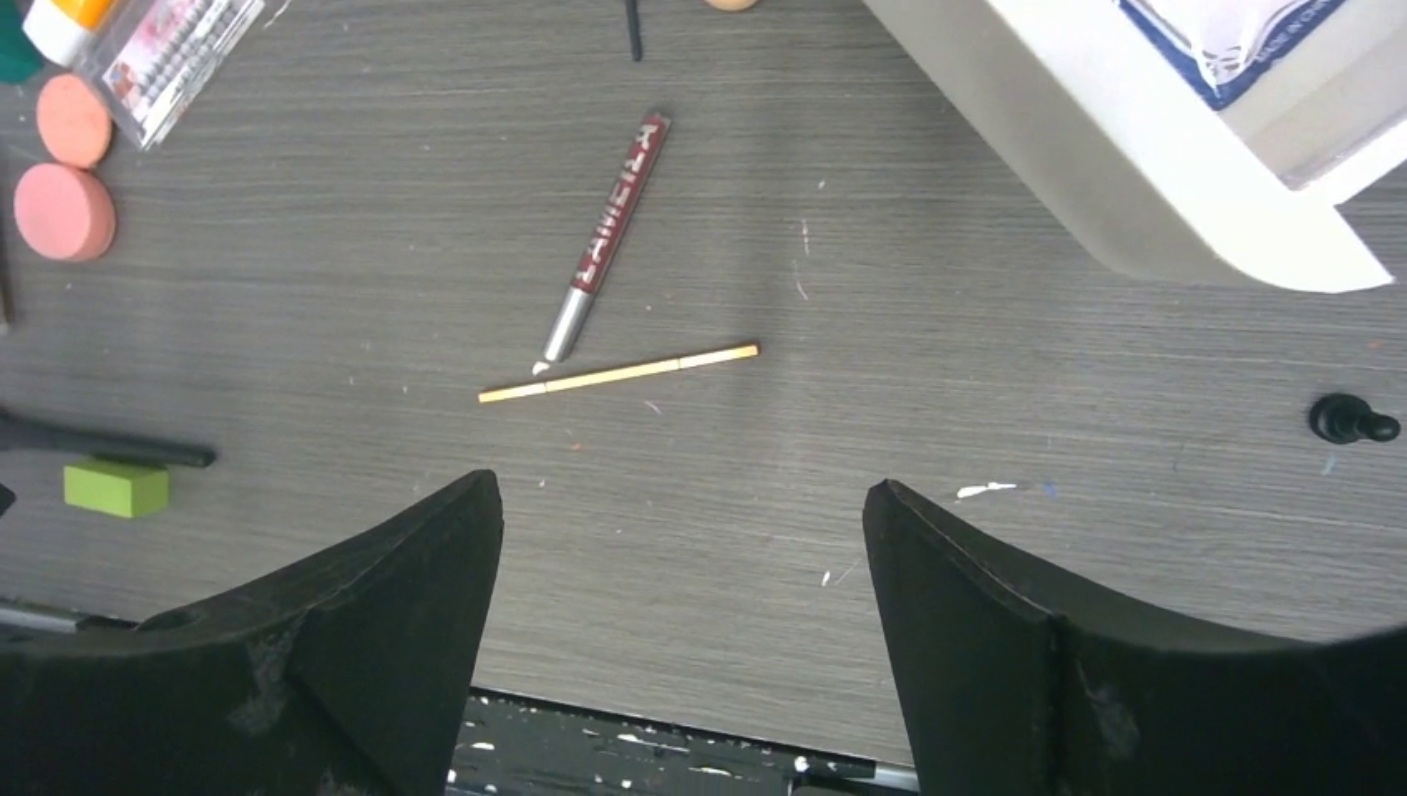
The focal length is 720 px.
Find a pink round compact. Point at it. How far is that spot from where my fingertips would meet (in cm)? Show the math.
Where the fingertips would meet: at (680, 494), depth ≈ 14.9 cm
Pink round compact: at (65, 216), depth ≈ 41.4 cm
Ahead = object depth - fingertip depth = 41.4 - 14.9 = 26.5 cm
Right of the fingertips ≈ -36.4 cm
Down from the fingertips ≈ -12.9 cm
Straight-line distance = sqrt(ahead^2 + right^2 + down^2) = sqrt(26.5^2 + (-36.4)^2 + (-12.9)^2) = 46.8 cm
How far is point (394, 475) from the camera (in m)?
0.410
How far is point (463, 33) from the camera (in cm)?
36.5
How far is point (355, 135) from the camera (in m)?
0.386
